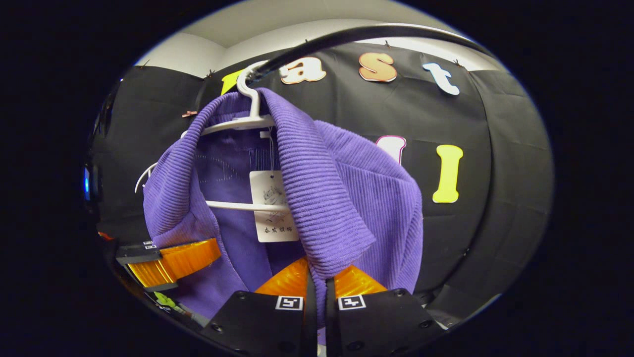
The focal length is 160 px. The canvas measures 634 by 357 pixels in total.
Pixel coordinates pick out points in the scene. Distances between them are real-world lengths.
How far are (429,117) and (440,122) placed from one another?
63 millimetres

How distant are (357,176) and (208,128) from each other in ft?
0.483

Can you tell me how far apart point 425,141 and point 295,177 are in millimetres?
658

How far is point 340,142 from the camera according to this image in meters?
0.130

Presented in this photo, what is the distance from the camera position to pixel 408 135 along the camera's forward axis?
540mm

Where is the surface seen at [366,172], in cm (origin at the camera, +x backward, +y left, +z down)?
(-13.1, -4.1, -0.9)

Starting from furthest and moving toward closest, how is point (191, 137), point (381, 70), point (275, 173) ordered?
1. point (381, 70)
2. point (275, 173)
3. point (191, 137)

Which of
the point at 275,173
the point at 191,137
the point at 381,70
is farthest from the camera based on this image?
the point at 381,70

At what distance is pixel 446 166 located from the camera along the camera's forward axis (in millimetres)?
513

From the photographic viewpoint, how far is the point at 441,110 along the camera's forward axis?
49.1 cm

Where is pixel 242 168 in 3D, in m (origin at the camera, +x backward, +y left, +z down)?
(-0.148, 0.076, -0.016)

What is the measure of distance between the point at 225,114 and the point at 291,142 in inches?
3.44

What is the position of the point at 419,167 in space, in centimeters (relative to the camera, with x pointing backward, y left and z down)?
(-54.3, -41.2, -6.5)

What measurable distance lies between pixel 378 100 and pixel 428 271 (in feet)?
3.316

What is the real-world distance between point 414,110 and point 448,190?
0.417 meters

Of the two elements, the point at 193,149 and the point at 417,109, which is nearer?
the point at 193,149

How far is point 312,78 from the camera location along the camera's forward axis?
58.0 cm

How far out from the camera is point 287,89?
1.979ft

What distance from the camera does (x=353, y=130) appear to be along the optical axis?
0.584 metres

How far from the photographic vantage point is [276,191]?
144mm

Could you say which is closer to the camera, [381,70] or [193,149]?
[193,149]

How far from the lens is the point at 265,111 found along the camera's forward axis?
0.408 ft

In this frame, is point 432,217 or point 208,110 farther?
point 432,217
